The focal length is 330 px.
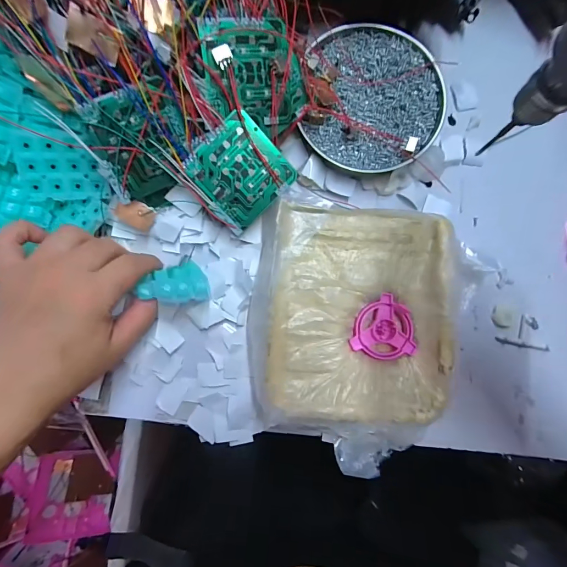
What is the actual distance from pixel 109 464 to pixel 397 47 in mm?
708

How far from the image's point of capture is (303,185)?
312 millimetres

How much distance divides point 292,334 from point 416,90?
25.1 centimetres

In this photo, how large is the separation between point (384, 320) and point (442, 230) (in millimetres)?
90

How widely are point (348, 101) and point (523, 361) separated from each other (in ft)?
0.96

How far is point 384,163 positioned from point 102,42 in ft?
0.77

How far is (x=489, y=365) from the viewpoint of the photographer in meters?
0.31

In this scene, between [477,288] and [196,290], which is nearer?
[196,290]

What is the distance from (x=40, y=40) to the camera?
0.22 meters

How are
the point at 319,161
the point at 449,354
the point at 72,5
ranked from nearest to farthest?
the point at 72,5 → the point at 449,354 → the point at 319,161

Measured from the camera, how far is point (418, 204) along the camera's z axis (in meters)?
0.32

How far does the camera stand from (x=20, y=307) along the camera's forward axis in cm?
20.4

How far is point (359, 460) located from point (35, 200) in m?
0.33

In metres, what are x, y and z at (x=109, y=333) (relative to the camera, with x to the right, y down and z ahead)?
(-0.119, 0.034, 0.229)

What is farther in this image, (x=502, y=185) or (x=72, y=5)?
(x=502, y=185)

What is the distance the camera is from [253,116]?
27.5 centimetres

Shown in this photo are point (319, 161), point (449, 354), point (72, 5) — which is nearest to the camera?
point (72, 5)

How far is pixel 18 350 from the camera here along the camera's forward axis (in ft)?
0.65

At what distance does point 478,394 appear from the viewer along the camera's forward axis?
309 mm

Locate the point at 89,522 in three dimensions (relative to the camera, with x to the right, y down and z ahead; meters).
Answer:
(-0.336, 0.414, 0.580)

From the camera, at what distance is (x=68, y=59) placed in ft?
0.74

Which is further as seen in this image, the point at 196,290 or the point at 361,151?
the point at 361,151

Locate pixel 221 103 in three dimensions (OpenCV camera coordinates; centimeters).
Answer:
(-4.9, -14.3, 26.4)
